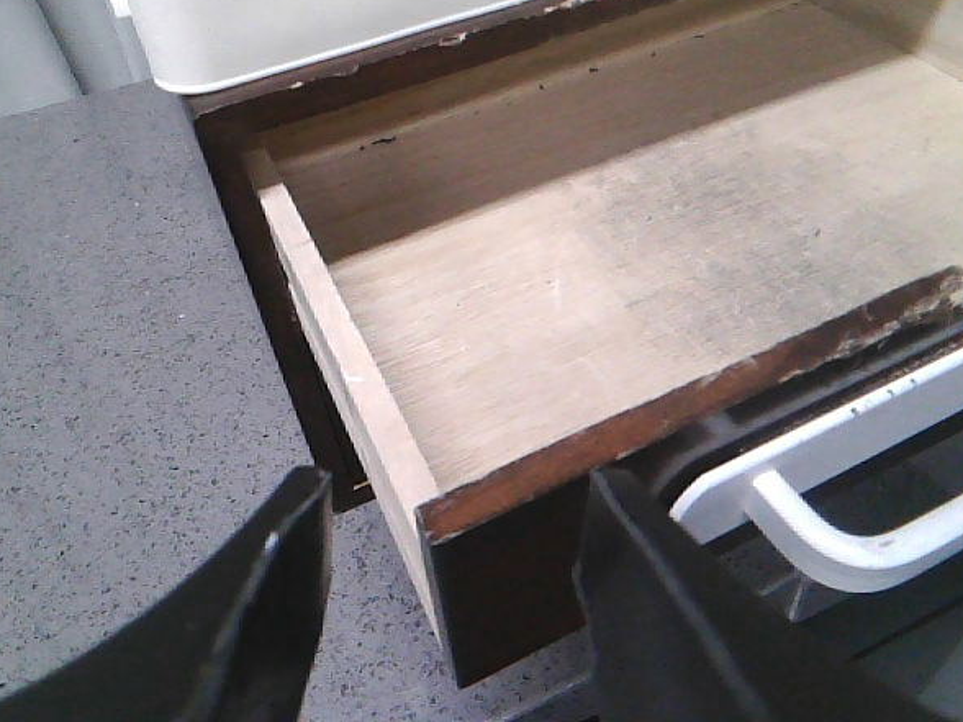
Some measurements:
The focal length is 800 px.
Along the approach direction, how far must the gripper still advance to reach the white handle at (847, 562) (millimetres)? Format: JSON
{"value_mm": 44}
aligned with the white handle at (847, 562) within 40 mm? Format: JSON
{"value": false}
